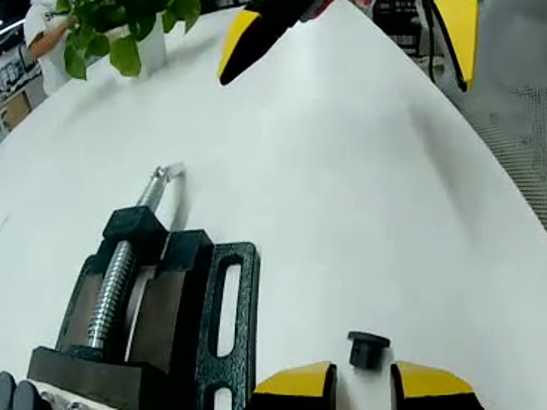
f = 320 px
Prompt: From where this photo was taken, how far away is the spot at pixel (118,233)? No need to be exact. Don't use digits.
Response: sixteen centimetres

Prompt: What's the front-to-back distance from the spot at pixel (428,391) to the spot at pixel (428,275), relative to the camera? No need to be exact. Don't use digits.
Response: seven centimetres

Prompt: I'm trying to tell which is farther from the camera, the spot at pixel (503,58) or the spot at pixel (425,199).
Response: the spot at pixel (503,58)

